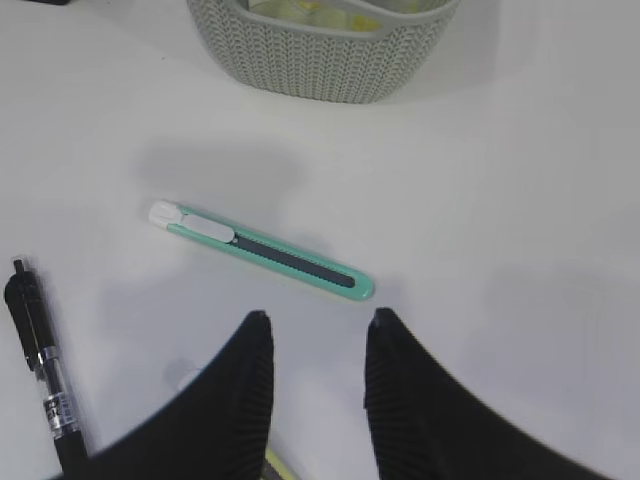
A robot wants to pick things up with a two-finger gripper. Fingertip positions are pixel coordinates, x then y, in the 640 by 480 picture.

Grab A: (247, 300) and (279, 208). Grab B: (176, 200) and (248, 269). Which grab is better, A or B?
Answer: A

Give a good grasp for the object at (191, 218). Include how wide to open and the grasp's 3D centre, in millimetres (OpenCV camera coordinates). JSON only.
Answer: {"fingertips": [[248, 283], [274, 221]], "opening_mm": 39, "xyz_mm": [-33, 17, 273]}

